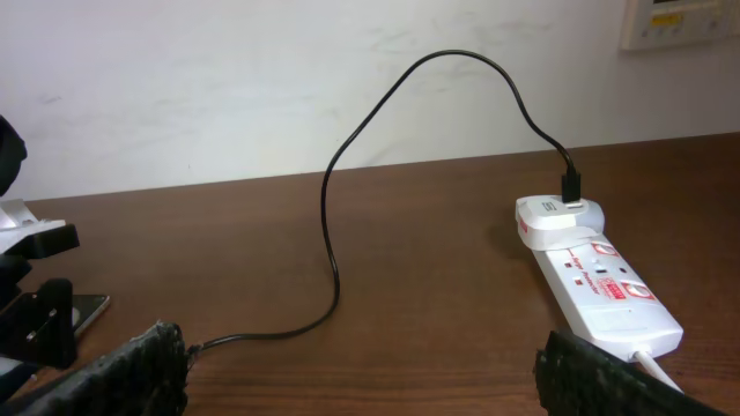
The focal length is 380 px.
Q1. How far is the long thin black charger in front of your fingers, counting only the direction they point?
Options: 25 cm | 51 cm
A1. 25 cm

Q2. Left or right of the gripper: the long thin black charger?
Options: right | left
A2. right

